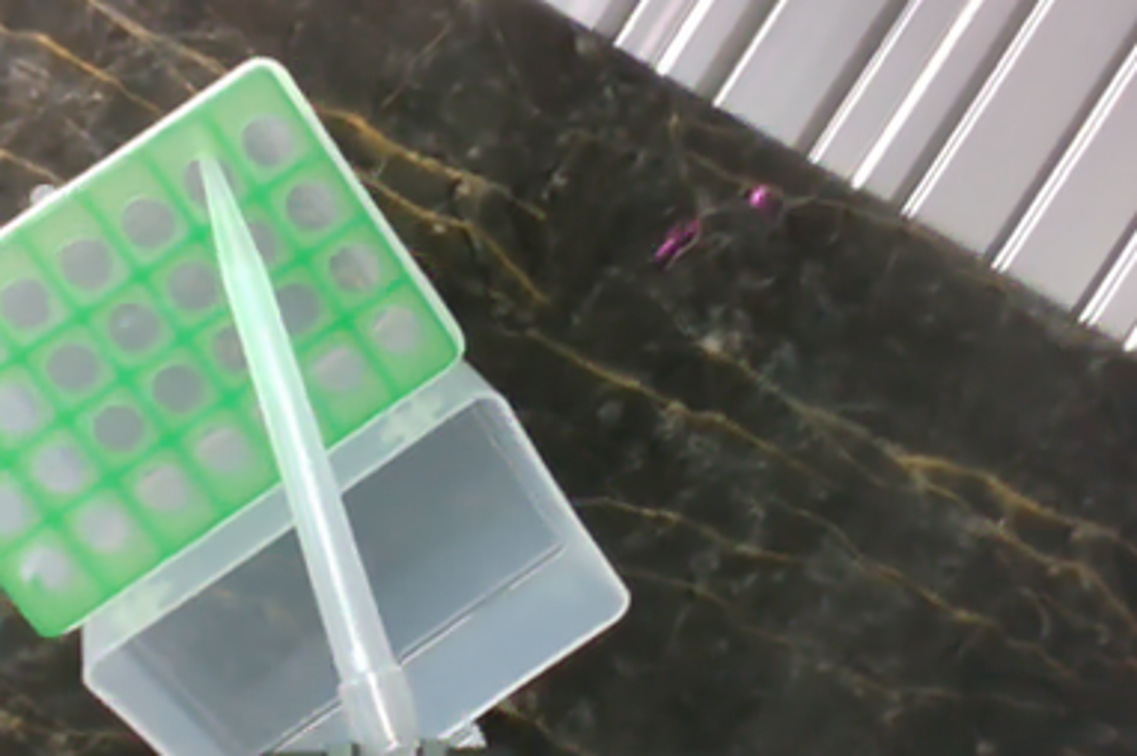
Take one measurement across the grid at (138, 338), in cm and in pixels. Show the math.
Physical size ≈ 8.3 cm
Endpoints: (42, 199), (249, 498)
Size in pixels = √((249 - 42)² + (498 - 199)²) = 364 px
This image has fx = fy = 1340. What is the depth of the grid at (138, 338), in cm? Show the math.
Depth = focal length × physical size / size in pixels = 1340 × 8.3 / 364 = 30.6 cm
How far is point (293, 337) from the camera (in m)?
0.31
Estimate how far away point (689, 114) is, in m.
0.45
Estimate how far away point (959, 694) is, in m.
0.49
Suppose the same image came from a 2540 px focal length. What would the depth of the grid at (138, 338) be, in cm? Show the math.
Depth = focal length × physical size / size in pixels = 2540 × 8.3 / 364 = 57.9 cm
